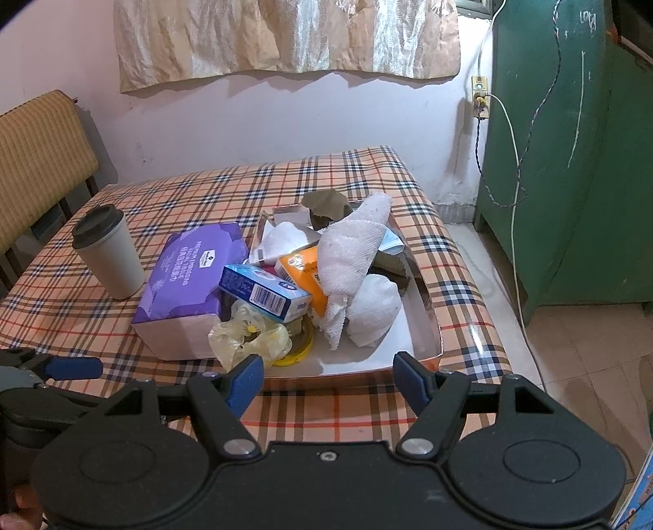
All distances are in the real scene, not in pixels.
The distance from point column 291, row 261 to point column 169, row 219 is 35 centimeters.
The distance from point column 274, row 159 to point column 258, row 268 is 96 centimeters.
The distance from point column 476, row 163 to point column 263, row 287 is 118 centimeters.
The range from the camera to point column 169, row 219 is 52 centimeters.
